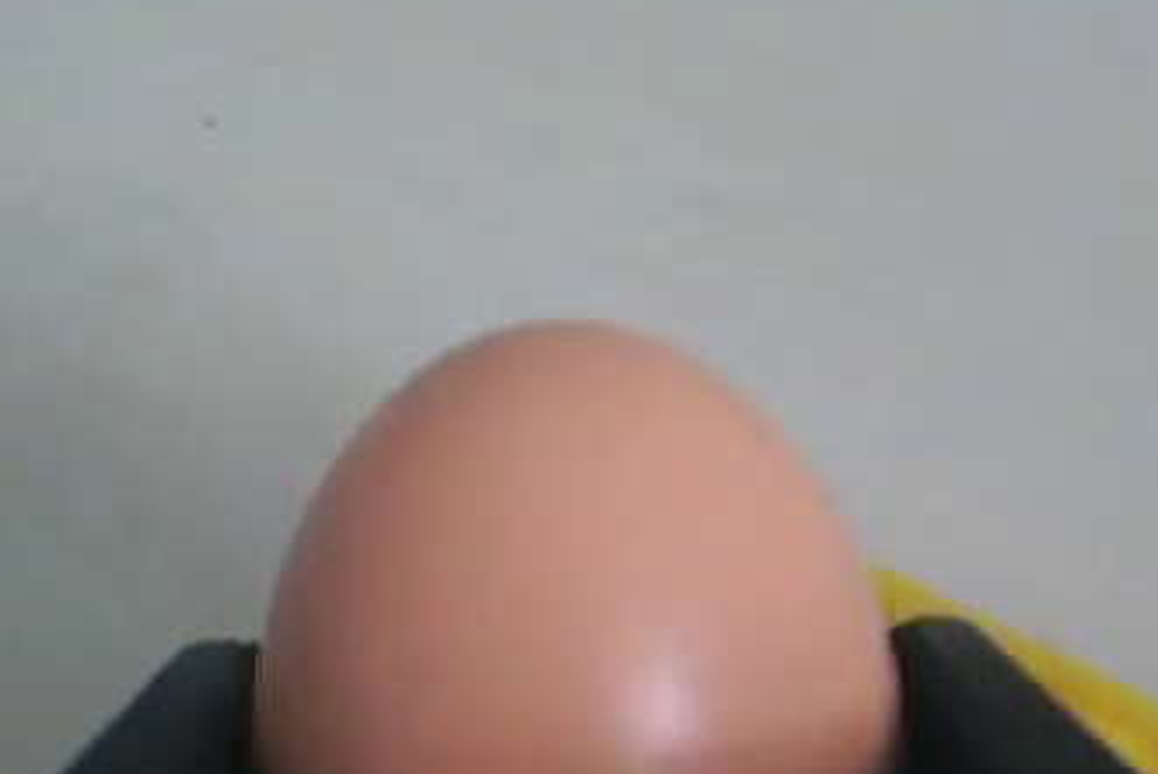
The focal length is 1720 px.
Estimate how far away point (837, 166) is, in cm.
22.5
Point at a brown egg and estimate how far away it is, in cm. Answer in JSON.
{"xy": [579, 677], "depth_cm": 9.4}
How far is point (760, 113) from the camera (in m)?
0.234
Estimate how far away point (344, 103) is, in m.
0.258
